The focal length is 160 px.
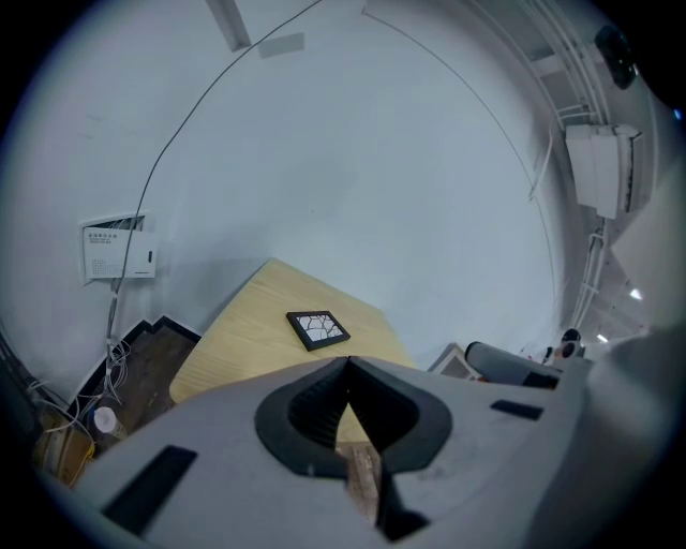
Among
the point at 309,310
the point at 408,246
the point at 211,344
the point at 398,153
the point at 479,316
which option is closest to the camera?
the point at 211,344

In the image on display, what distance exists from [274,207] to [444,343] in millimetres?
1388

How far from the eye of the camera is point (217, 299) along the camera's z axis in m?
0.661

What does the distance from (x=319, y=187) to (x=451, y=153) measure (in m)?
0.666

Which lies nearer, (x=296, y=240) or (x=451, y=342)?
(x=296, y=240)

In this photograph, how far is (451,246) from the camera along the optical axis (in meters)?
0.768

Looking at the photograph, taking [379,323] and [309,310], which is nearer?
[309,310]

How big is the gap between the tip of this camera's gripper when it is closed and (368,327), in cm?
49.5

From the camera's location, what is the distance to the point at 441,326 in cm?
97.5

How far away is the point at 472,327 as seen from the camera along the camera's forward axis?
1.075m

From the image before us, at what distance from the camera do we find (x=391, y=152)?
1.858 feet

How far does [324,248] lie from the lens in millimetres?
670

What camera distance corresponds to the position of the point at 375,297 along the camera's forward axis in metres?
0.800

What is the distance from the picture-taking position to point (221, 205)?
0.527 m

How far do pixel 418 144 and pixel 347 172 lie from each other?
35.8cm

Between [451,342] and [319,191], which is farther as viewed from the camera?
[451,342]

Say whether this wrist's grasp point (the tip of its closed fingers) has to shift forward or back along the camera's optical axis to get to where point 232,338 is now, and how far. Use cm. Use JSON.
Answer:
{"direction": "forward", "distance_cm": 13.2}

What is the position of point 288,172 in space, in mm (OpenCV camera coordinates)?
(-210, -386, 537)

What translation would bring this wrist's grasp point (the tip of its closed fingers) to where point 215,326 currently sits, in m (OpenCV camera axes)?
(-0.238, 0.042, 0.128)

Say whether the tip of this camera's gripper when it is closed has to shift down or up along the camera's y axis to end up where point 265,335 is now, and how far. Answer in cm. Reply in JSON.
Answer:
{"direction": "down", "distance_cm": 7.1}

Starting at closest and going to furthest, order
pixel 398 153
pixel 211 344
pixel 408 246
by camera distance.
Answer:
pixel 211 344 < pixel 398 153 < pixel 408 246

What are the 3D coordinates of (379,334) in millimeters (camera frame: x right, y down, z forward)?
(134, 227, 579)

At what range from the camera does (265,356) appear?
254 mm

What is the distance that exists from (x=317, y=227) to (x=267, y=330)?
45.0 centimetres

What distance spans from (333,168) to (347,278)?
1.529 ft

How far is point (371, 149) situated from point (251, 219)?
55.6cm

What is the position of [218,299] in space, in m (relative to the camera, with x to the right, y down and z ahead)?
(-0.610, 0.126, 0.662)
